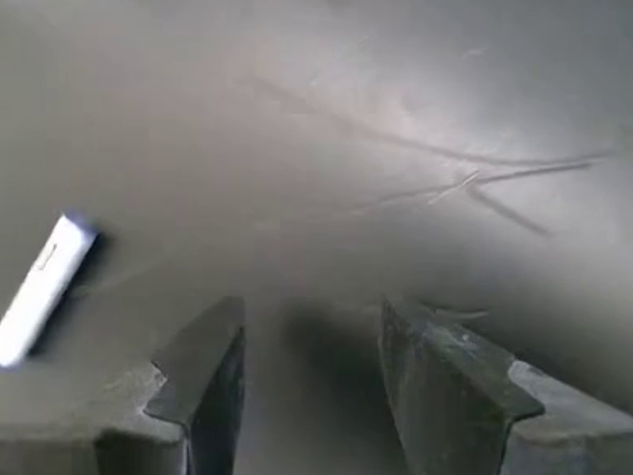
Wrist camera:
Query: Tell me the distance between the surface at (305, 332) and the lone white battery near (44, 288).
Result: 69 mm
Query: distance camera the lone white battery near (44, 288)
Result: 131 mm
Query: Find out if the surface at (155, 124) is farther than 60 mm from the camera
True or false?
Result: true
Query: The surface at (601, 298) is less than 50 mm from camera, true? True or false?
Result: false
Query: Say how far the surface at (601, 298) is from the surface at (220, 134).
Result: 92 mm
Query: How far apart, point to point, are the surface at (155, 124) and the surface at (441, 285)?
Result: 84 mm
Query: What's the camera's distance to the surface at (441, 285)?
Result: 118 mm
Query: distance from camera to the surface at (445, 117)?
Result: 121 mm
